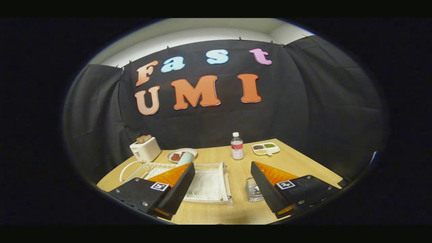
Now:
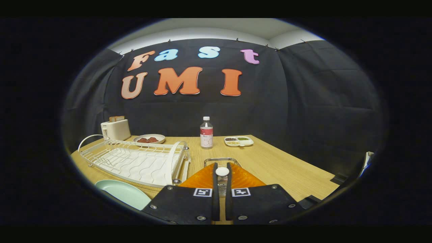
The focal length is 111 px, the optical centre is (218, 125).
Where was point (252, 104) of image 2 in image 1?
[273, 108]
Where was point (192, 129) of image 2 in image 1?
[220, 139]
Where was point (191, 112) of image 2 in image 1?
[215, 123]
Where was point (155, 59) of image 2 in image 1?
[162, 70]
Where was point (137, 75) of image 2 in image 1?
[150, 90]
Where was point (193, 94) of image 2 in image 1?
[214, 105]
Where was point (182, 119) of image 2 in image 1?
[207, 131]
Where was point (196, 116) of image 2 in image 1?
[221, 127]
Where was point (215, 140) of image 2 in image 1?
[245, 150]
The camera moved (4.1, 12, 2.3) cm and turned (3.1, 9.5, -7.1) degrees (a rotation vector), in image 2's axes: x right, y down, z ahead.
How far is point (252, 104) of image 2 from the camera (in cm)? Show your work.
Same point in image 1: (273, 108)
Lens distortion: too large to triangulate
Depth by eye ≈ 80.0 cm
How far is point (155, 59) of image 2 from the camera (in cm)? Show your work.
Same point in image 1: (162, 70)
Lens distortion: too large to triangulate
Depth by eye ≈ 63.4 cm
